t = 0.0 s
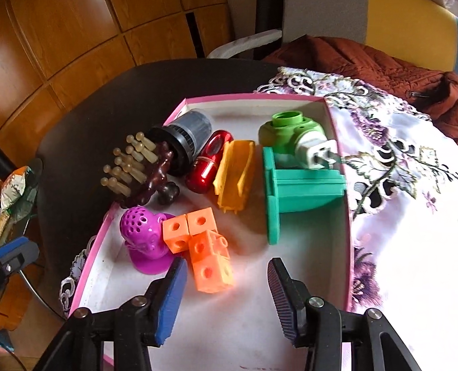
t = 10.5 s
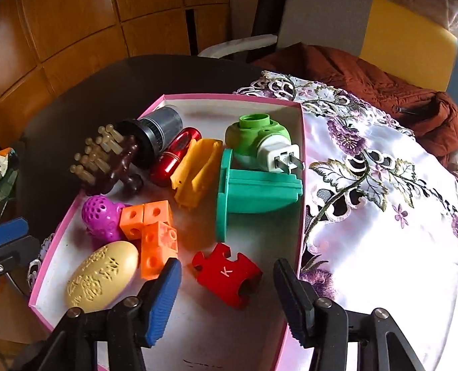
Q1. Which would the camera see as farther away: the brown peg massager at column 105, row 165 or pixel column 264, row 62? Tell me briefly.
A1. Pixel column 264, row 62, by depth.

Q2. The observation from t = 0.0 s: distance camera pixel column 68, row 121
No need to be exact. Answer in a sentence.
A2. I'd estimate 49 cm.

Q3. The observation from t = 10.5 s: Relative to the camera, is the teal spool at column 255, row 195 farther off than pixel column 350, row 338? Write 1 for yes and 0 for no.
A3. 1

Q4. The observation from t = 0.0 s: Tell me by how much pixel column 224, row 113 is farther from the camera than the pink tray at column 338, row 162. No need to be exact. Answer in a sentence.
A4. It's 13 cm deeper.

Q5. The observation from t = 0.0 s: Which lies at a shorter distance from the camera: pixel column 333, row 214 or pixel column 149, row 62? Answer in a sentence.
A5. Pixel column 333, row 214 sits closer.

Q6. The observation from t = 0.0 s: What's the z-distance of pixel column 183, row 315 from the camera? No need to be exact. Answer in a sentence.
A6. I'd estimate 12 cm.

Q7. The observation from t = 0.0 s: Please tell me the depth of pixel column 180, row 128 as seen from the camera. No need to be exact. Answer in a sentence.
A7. It's 18 cm away.

